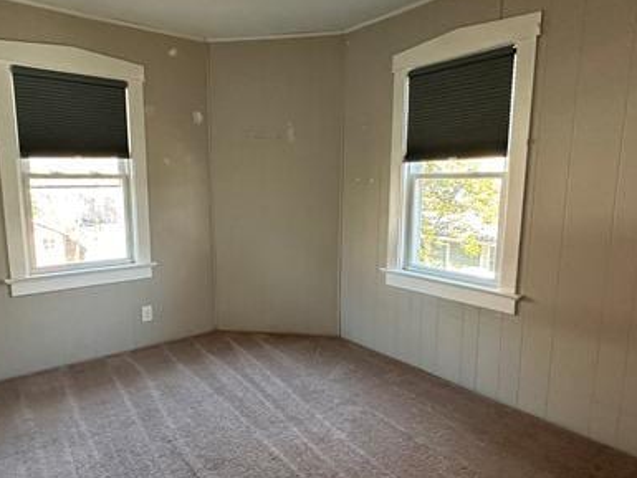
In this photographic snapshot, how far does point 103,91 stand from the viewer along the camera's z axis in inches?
124

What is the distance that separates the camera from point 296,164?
12.2 ft

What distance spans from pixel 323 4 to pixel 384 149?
1059mm

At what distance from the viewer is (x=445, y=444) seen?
237cm

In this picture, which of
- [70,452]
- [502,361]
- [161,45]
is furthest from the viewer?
[161,45]

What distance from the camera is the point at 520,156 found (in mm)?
2577

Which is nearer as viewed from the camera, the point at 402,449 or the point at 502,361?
the point at 402,449

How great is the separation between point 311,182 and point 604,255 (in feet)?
6.96

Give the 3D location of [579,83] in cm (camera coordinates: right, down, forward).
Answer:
(130, -78, 234)

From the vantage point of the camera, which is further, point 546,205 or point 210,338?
point 210,338

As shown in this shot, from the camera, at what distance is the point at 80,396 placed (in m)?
2.74

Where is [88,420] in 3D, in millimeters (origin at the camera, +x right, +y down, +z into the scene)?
(-1310, 1033, 2471)

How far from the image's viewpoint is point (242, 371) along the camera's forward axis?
124 inches

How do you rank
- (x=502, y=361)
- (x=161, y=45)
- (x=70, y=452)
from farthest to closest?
1. (x=161, y=45)
2. (x=502, y=361)
3. (x=70, y=452)

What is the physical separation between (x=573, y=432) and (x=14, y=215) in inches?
142

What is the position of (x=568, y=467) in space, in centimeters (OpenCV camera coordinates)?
(119, 109, 220)

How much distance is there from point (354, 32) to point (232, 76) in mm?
1029

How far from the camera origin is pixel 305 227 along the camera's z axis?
3.79m

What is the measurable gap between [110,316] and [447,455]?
2.54 m

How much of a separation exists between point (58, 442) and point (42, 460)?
15 cm

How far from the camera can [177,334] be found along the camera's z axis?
12.2ft

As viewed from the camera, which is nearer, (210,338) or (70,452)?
(70,452)

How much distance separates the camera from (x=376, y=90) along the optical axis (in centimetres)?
337
